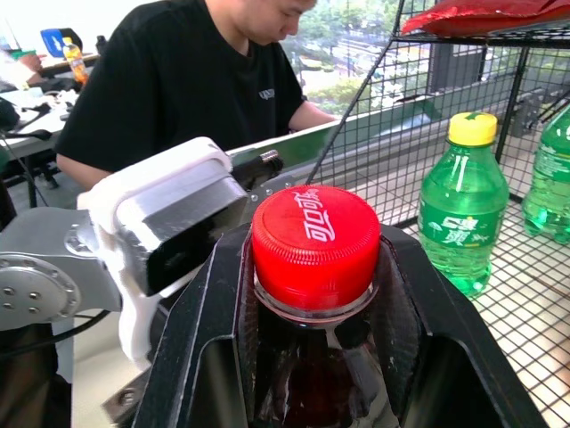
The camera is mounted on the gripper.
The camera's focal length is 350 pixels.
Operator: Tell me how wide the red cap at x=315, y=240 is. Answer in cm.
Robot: ~2.7 centimetres
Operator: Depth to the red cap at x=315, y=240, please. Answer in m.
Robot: ~0.074 metres
